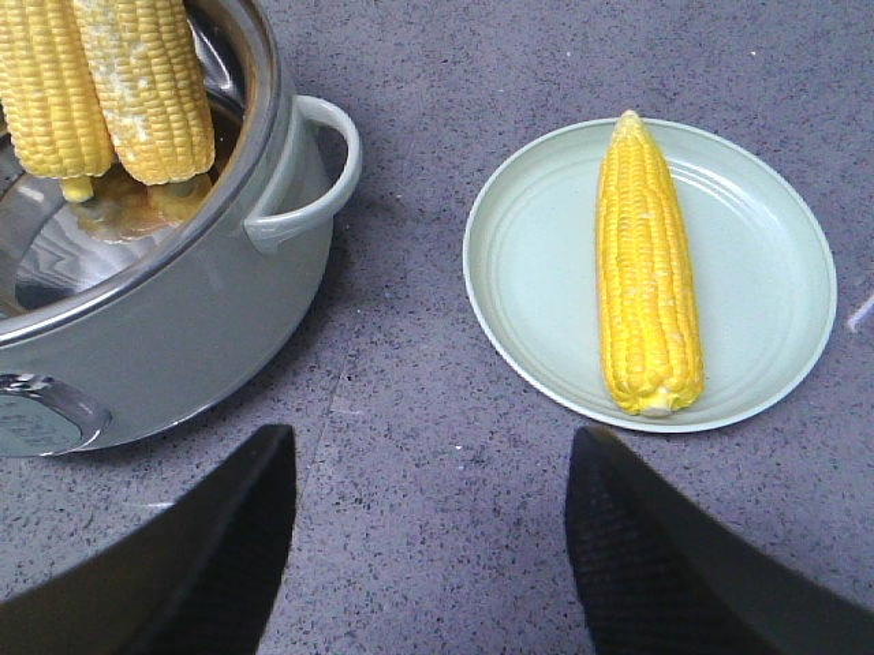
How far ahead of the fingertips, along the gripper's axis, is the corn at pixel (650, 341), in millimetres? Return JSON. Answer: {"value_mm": 191}
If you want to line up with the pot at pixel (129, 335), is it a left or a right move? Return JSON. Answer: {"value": "left"}
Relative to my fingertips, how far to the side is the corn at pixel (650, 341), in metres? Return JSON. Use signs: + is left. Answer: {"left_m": -0.102}
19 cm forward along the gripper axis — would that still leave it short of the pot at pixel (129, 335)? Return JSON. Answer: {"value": false}
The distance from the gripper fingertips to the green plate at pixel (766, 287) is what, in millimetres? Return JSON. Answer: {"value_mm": 313}
